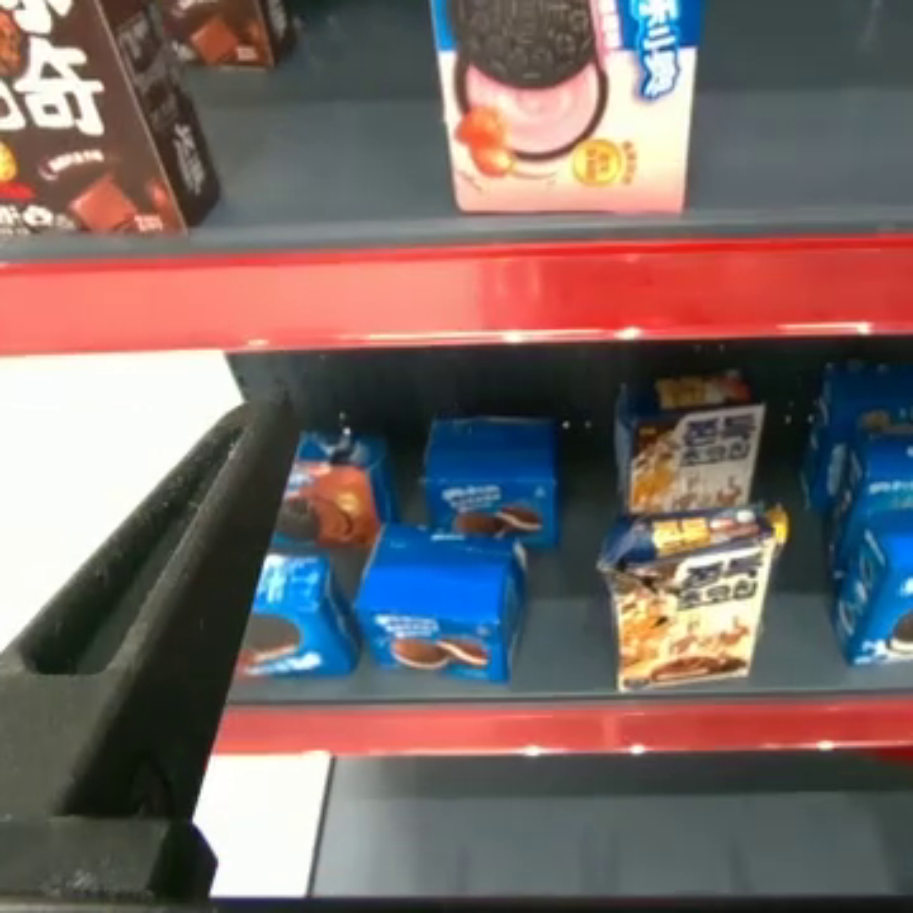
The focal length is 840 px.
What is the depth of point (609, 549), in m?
0.52
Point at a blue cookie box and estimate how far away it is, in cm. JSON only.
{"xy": [493, 455], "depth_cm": 67.7}
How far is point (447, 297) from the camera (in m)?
0.33
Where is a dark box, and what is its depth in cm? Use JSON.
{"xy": [41, 77], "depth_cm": 29.1}
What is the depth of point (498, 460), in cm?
67.3
